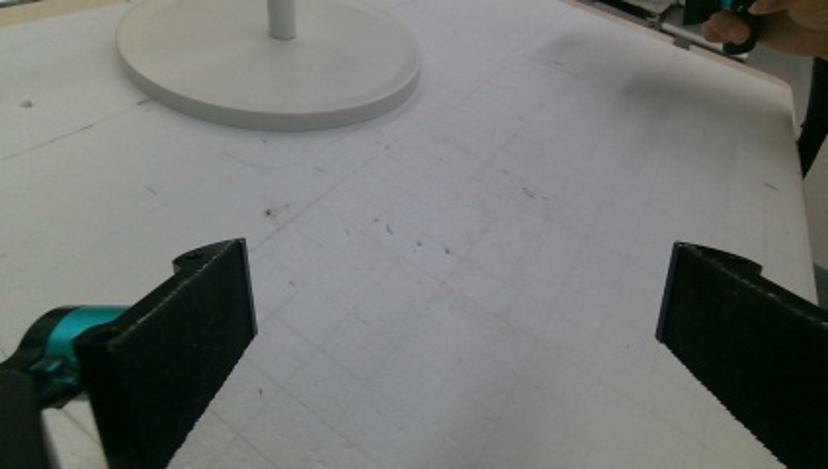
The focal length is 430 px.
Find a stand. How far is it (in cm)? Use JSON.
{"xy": [268, 61], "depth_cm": 28.8}
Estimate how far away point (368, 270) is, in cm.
19.6
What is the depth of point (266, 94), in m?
0.26
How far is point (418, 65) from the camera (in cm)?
32.4
